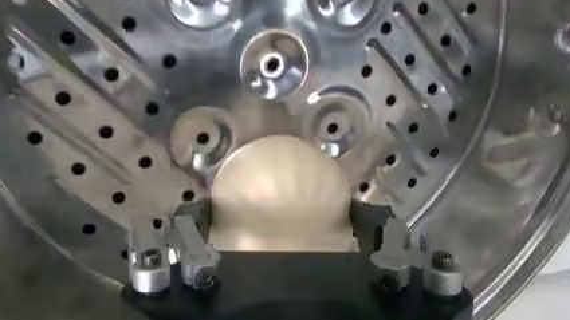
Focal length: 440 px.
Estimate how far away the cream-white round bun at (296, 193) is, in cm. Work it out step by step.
Actual span ≈ 7.2 cm
Edges: (212, 193), (350, 193)
Span in the image = 350 - 212 = 138 px
Distance = focal length · actual span / span in the image = 440 · 7.2 / 138 = 23.0 cm
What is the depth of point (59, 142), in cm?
19.8
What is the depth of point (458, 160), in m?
0.27
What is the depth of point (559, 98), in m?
0.23
